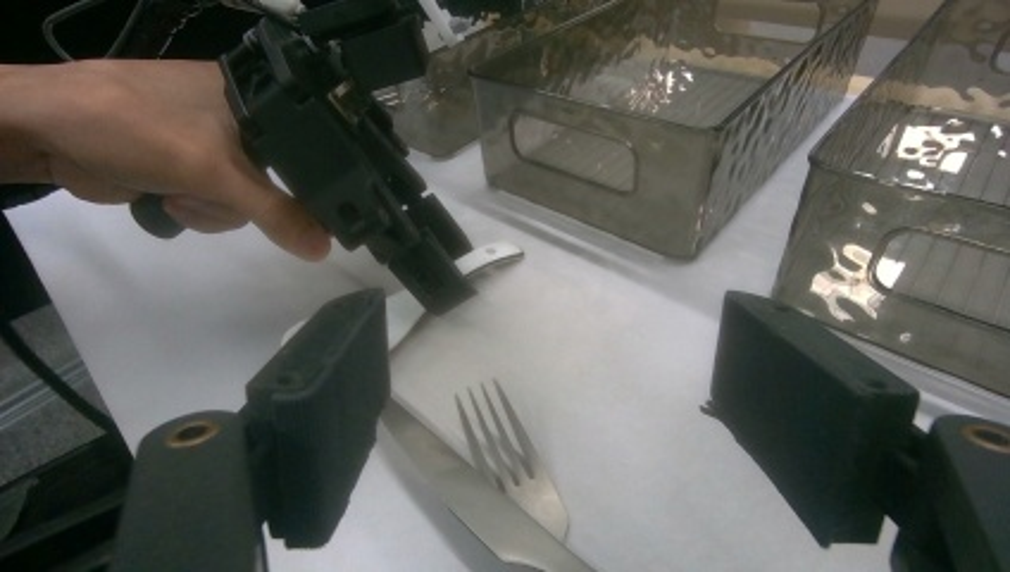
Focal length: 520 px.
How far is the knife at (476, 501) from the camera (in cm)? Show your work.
Physical size ≈ 1.6 cm
Edges: (460, 521), (490, 486)
Size in the image = √((490 − 460)² + (521 − 486)²) = 46 px
Distance = focal length × physical size / size in the image = 520 × 1.6 / 46 = 18.1 cm
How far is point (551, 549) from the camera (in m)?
0.167
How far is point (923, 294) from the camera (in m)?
0.236
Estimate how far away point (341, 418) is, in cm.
7.4
